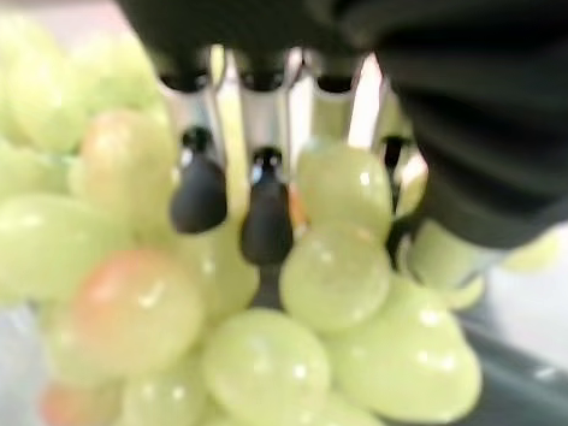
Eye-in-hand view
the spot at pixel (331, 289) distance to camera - 82 mm
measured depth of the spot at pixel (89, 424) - 110 mm
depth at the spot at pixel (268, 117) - 100 mm
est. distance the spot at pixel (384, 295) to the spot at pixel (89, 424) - 96 mm
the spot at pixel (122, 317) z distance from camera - 80 mm
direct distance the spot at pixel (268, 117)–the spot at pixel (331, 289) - 47 mm
